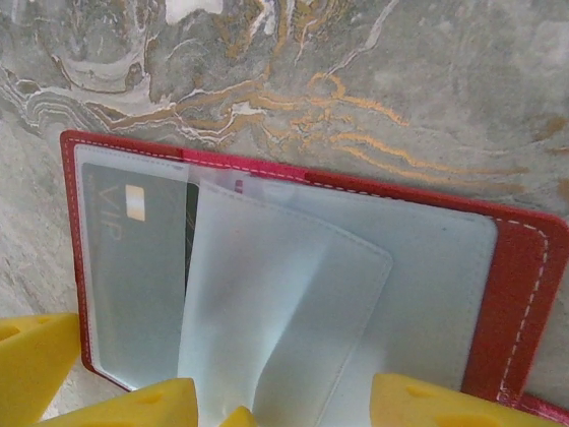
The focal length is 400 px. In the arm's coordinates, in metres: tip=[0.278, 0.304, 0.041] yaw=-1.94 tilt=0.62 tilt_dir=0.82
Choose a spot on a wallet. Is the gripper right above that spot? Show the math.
Wallet: at (276, 284)
Going straight down, the gripper lands at: (326, 355)
Offset right in the image ≈ -0.015 m
Offset up in the image ≈ 0.020 m
Image right, in the arm's axes = (cos(yaw), sin(yaw)) = (cos(-1.94), sin(-1.94)) = (-0.361, -0.933)
Image up, in the arm's axes = (-sin(yaw), cos(yaw)) = (0.933, -0.361)
Move = offset right × image right + offset up × image up = -0.015 × (-0.361, -0.933) + 0.020 × (0.933, -0.361) = (0.024, 0.007) m
Target = tip + move = (0.278, 0.304) + (0.024, 0.007) = (0.302, 0.311) m
Distance to move = √(0.024² + 0.007²) = 0.025 m
Lined up (within 0.02 m)? 0.025 ≥ 0.02, so no
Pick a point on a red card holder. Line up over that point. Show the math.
Red card holder: at (534, 239)
Going straight down, the gripper lands at: (326, 355)
Offset right in the image ≈ 0.046 m
Offset up in the image ≈ 0.038 m
Image right, in the arm's axes = (cos(yaw), sin(yaw)) = (cos(-1.94), sin(-1.94)) = (-0.361, -0.933)
Image up, in the arm's axes = (-sin(yaw), cos(yaw)) = (0.933, -0.361)
Move = offset right × image right + offset up × image up = 0.046 × (-0.361, -0.933) + 0.038 × (0.933, -0.361) = (0.019, -0.057) m
Target = tip + move = (0.278, 0.304) + (0.019, -0.057) = (0.297, 0.247) m
Distance to move = √(0.019² + (-0.057)²) = 0.060 m
Already lined up (within 0.02 m)? 0.060 ≥ 0.02, so no
